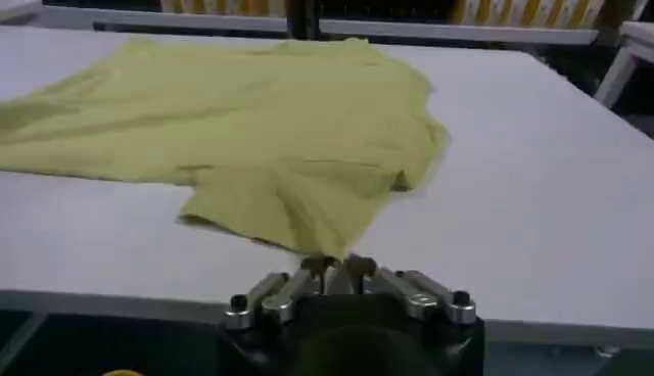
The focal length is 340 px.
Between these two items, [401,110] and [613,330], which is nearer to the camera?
[613,330]

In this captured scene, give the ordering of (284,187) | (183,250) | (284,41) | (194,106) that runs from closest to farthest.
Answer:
(183,250) < (284,187) < (194,106) < (284,41)

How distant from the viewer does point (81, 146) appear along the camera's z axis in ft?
1.07

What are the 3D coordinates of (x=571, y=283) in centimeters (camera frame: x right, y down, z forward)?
(16.5, 6.1, 23.0)

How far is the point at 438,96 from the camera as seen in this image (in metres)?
0.47

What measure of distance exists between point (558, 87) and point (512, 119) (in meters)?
0.17

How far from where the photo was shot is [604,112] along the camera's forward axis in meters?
0.45

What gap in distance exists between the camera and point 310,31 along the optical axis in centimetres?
103.2

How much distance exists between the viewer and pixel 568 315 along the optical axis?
0.21 metres

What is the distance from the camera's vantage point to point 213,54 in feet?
1.81

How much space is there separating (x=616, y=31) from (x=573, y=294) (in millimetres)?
1187

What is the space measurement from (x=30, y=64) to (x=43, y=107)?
17.8 cm

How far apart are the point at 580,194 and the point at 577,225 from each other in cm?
4.9

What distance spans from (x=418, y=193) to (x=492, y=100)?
25.6cm

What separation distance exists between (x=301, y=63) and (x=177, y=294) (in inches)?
16.81

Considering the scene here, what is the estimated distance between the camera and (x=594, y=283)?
0.757 feet

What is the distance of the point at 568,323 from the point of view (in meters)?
0.21

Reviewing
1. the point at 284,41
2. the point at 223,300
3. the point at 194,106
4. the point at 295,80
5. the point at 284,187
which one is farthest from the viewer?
the point at 284,41

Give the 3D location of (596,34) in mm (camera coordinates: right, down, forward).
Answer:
(832, -502, 1051)

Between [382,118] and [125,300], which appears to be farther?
[382,118]

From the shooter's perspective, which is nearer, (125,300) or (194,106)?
(125,300)

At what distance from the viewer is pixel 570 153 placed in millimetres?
364

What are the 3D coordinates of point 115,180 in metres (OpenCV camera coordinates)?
(-0.188, -0.012, 0.293)
